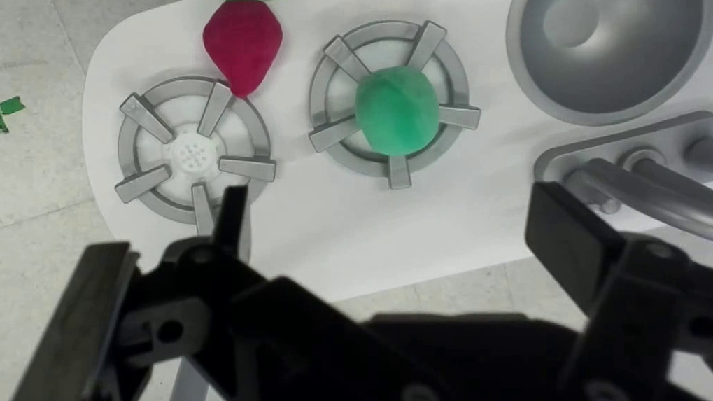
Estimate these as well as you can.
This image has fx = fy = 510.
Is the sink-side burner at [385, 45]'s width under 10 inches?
Yes.

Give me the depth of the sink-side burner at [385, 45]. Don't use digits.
Sixteen inches.

